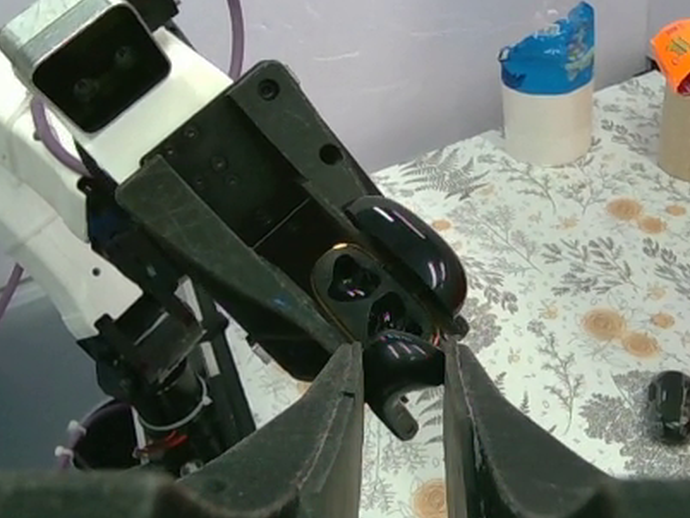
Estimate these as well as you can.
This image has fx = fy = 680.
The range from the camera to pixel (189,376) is 24.3 inches.
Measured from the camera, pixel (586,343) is 24.1 inches away.
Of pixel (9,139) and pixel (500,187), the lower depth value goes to pixel (9,139).
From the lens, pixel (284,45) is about 32.3 inches away.
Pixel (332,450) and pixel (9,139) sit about 15.3 inches from each other.
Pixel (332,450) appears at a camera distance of 3.4 inches.
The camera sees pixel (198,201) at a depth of 9.5 inches.
